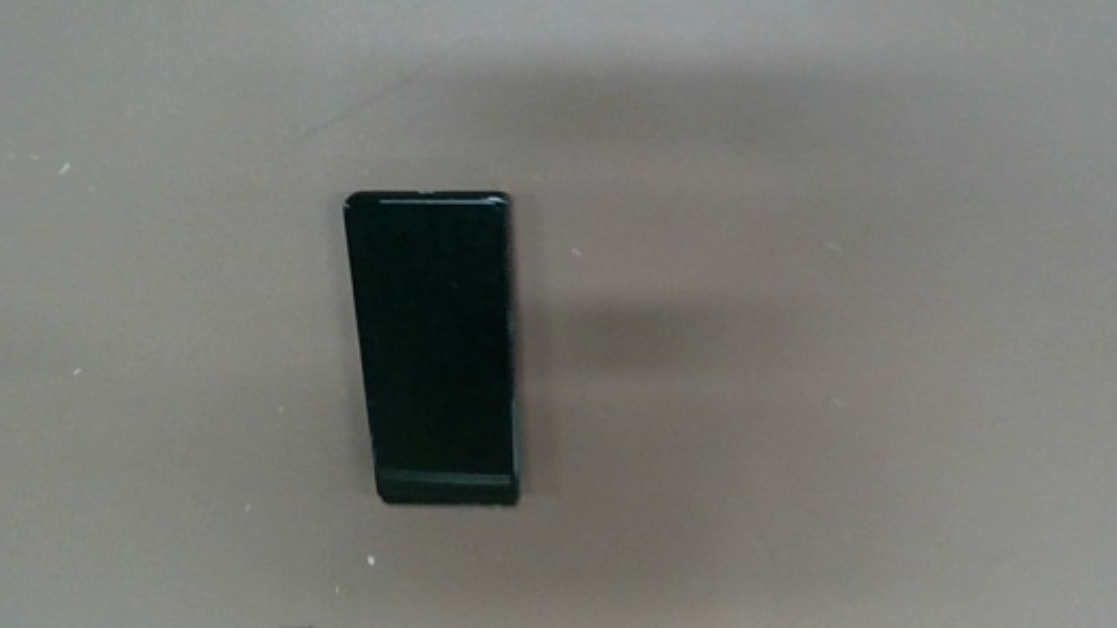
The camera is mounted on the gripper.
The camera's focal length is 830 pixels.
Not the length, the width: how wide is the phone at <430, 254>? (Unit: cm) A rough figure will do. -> Best guess: 7cm.
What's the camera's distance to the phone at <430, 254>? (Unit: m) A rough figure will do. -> Roughly 0.36m.
